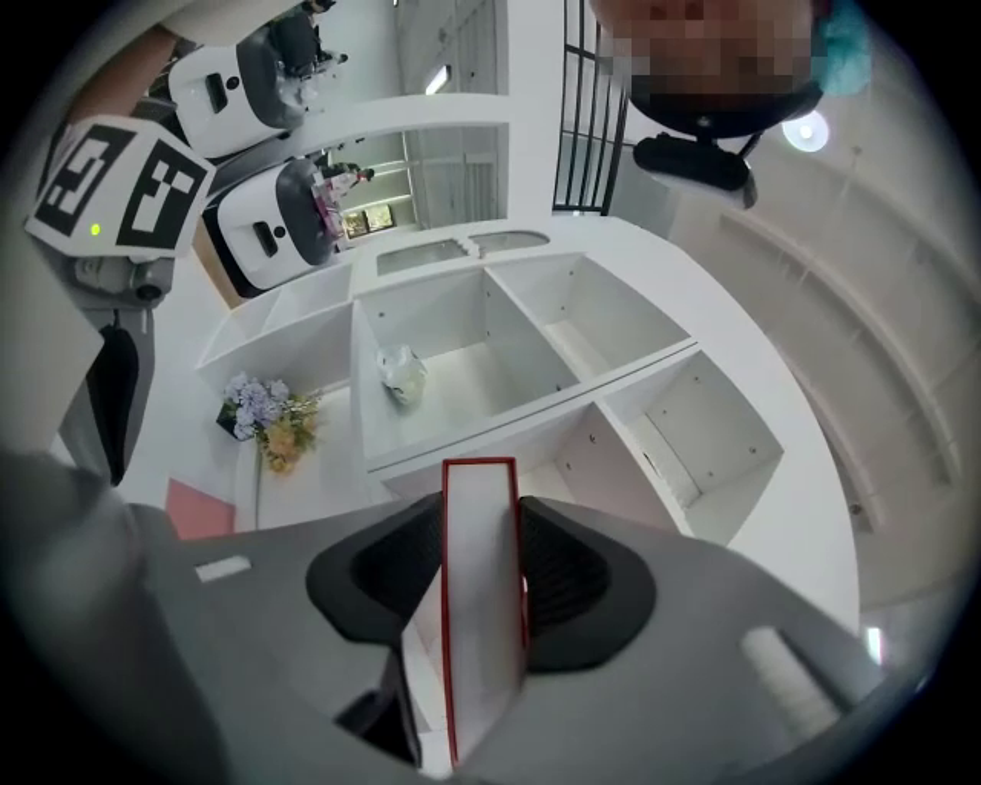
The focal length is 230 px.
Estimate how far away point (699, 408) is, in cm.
39.7
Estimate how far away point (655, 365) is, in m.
0.342
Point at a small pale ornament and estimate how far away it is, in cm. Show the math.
Pixel: (402, 374)
Edge pixels: (398, 345), (405, 404)
Span in the image = √((405 - 398)² + (404 - 345)²) = 59 px
Actual span ≈ 13.4 cm
Depth = focal length · actual span / span in the image = 230 · 13.4 / 59 = 52.2 cm
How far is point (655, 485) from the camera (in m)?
0.224
